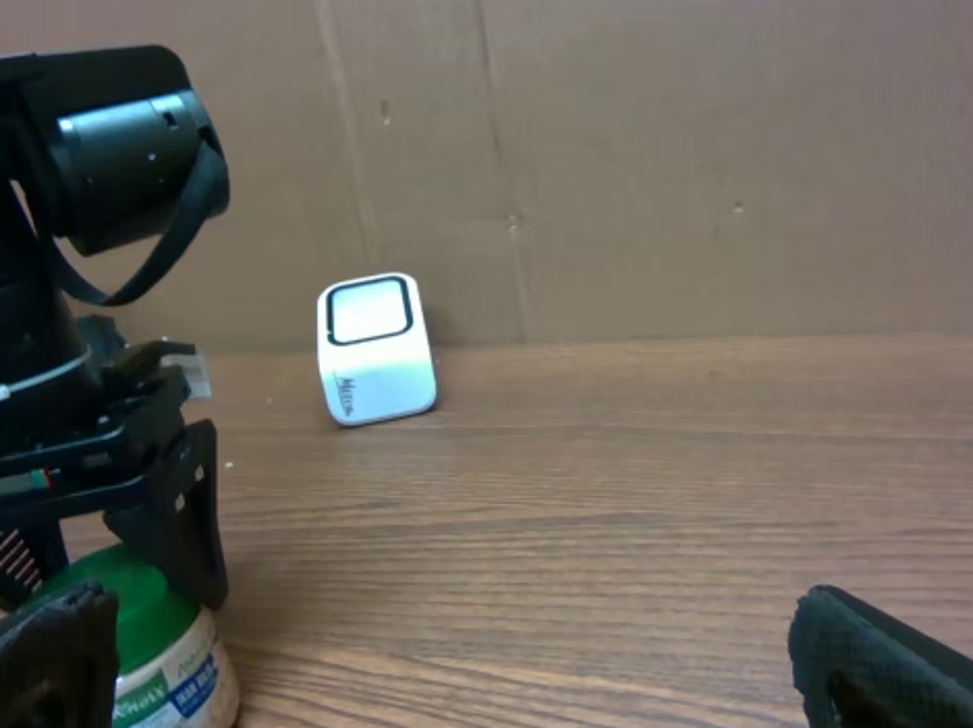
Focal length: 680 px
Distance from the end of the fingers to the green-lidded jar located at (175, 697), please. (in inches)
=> 8.9
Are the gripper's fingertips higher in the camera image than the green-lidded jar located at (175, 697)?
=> yes
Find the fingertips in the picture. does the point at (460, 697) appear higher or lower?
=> lower
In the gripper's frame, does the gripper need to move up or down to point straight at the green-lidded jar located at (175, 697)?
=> down
